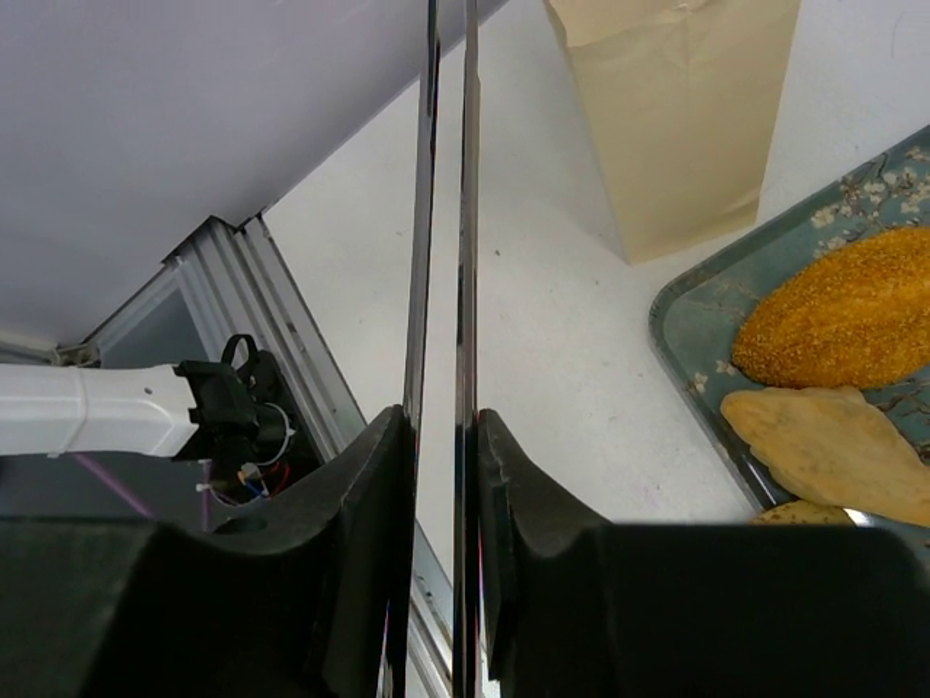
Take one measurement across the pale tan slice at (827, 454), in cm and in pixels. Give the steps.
Real size ~ 8.2 cm
Edge pixels: (817, 503), (841, 388)
Apparent size = sqrt((841 - 817)**2 + (503 - 388)**2) = 117 px
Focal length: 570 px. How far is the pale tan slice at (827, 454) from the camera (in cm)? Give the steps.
Depth = focal length * real size / apparent size = 570 * 8.2 / 117 = 39.9 cm
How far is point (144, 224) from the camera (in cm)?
68.5
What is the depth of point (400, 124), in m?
0.659
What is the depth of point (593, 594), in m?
0.032
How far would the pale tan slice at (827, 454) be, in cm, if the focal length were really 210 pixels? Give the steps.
Depth = focal length * real size / apparent size = 210 * 8.2 / 117 = 14.7 cm
